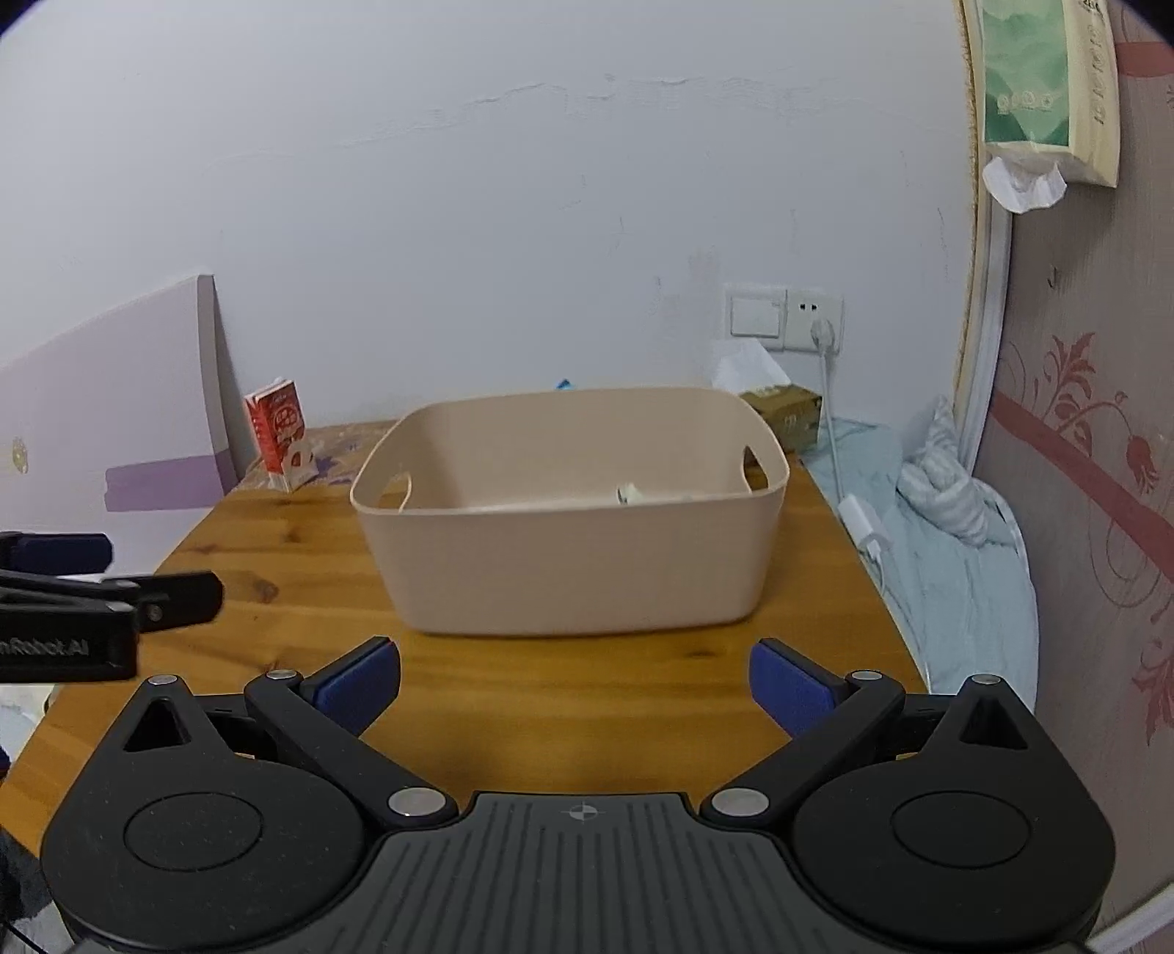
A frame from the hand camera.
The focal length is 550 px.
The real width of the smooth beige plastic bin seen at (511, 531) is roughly 265 mm.
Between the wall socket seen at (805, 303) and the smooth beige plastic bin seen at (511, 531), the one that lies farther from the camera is the wall socket.
